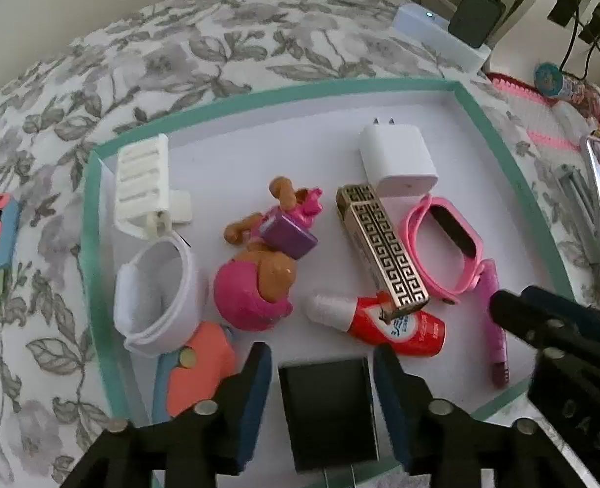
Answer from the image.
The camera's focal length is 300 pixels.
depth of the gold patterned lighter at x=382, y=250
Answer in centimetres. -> It's roughly 15.1 cm from the lens.
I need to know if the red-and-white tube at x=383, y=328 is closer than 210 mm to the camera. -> Yes.
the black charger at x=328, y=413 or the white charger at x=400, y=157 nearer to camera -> Should be the black charger.
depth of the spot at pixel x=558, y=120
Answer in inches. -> Its depth is about 11.3 in.
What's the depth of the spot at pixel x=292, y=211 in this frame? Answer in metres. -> Its depth is about 0.145 m.
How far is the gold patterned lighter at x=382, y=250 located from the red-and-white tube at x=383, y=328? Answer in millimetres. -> approx 40 mm
